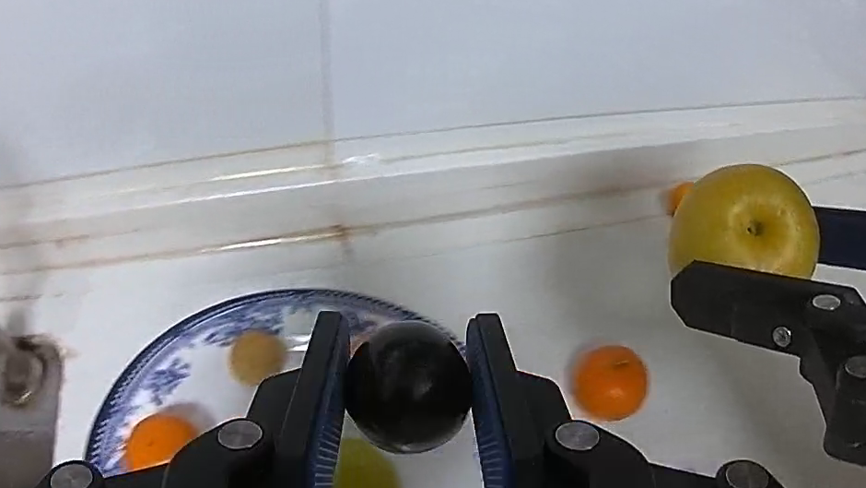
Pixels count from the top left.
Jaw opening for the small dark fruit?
roughly 25 mm
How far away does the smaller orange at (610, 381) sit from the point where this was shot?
roughly 258 mm
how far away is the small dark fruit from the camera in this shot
roughly 102 mm
